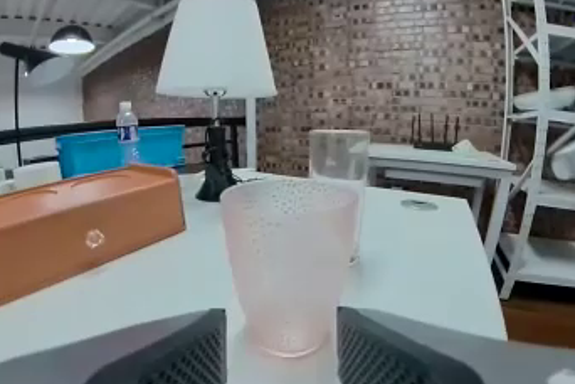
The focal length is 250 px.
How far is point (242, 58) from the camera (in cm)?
36.8
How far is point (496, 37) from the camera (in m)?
1.367
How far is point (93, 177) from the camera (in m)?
0.327
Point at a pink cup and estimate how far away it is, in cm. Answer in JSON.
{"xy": [288, 229], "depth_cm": 12.3}
